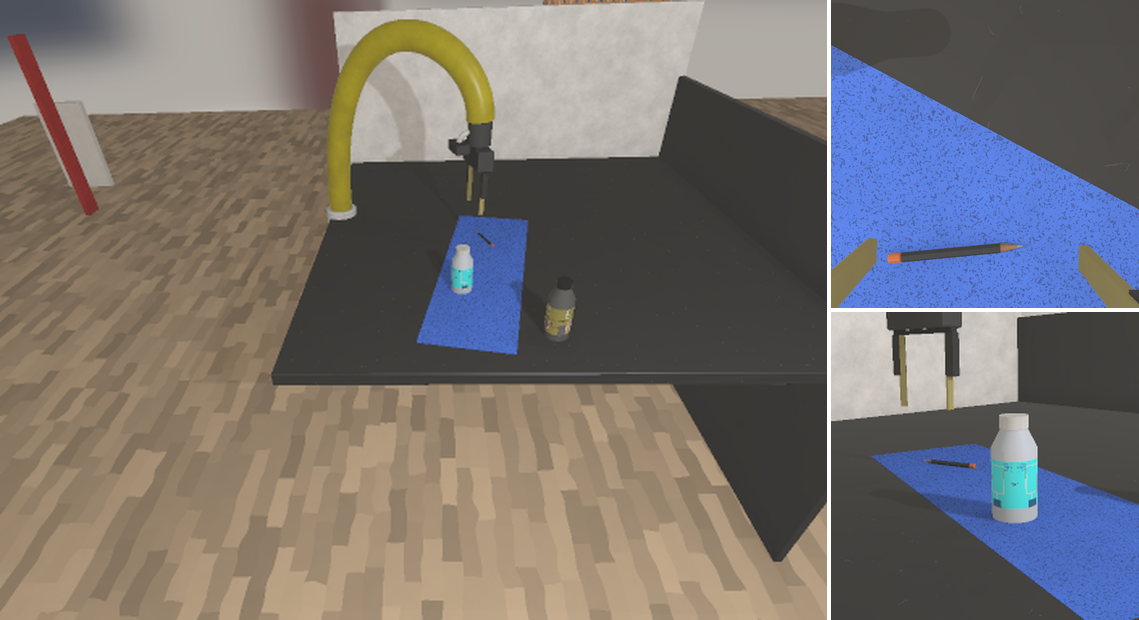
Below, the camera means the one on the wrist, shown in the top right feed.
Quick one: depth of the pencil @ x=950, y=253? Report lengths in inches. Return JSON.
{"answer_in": 9.3}
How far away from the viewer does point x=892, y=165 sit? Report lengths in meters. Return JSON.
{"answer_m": 0.240}
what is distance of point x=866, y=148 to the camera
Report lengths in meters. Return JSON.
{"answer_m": 0.240}
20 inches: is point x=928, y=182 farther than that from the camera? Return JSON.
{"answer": false}
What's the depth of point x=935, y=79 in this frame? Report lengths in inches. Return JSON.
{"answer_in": 9.5}
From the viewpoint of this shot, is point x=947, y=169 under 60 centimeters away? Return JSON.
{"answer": true}
